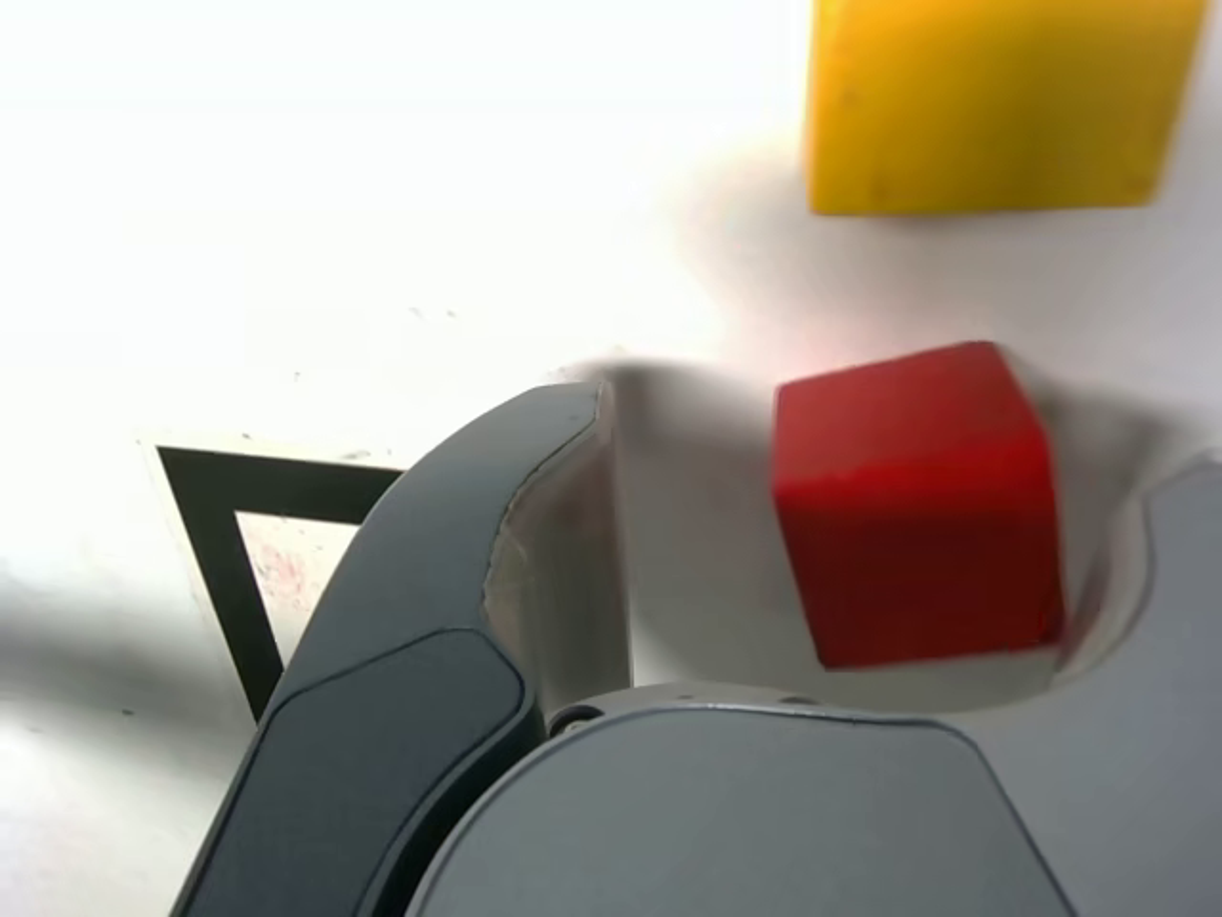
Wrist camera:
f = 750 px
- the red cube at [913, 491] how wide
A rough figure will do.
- About 4 cm.
